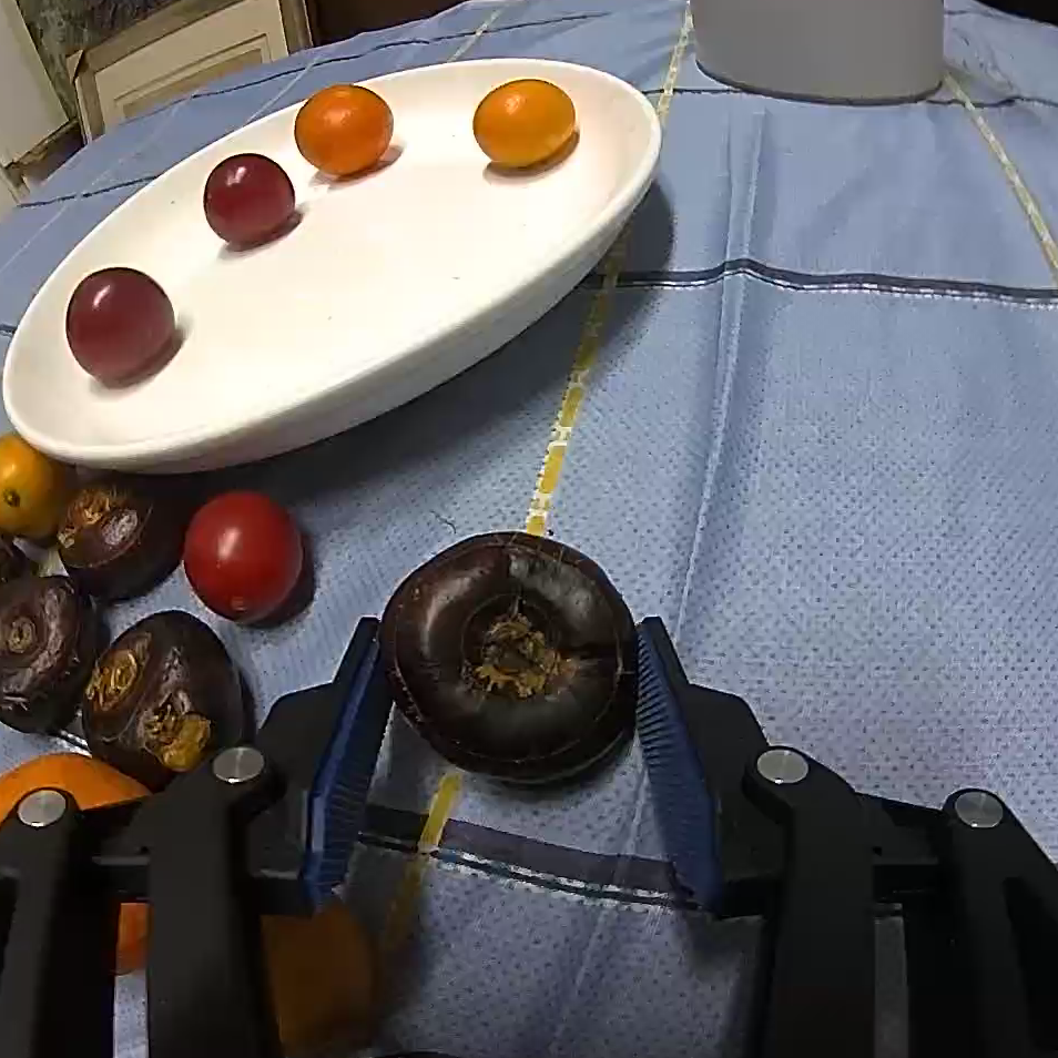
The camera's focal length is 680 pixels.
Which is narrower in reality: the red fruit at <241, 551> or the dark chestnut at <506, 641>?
red fruit

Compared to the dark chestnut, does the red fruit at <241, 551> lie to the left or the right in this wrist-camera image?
left

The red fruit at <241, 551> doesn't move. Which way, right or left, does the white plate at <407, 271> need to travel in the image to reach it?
left

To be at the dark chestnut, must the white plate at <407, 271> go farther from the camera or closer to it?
closer

